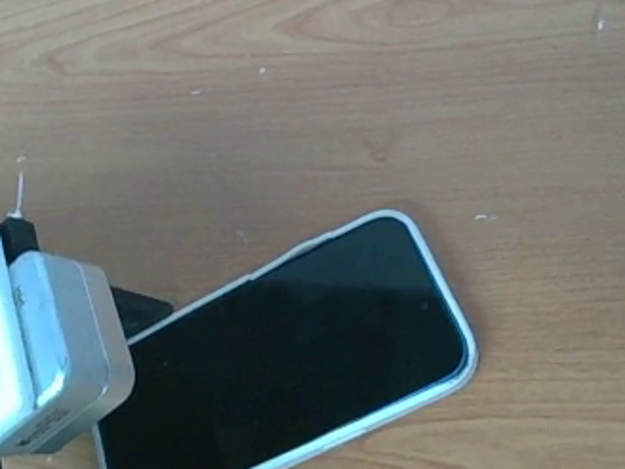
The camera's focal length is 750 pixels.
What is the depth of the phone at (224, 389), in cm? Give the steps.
Physical size ≈ 15.7 cm
Endpoints: (98, 449), (446, 285)
Size in the image = √((446 − 98)² + (449 − 285)²) = 385 px
Distance = focal length × physical size / size in the image = 750 × 15.7 / 385 = 30.6 cm
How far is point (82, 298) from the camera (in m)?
0.197
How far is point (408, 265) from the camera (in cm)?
28.6
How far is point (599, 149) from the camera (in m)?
0.289
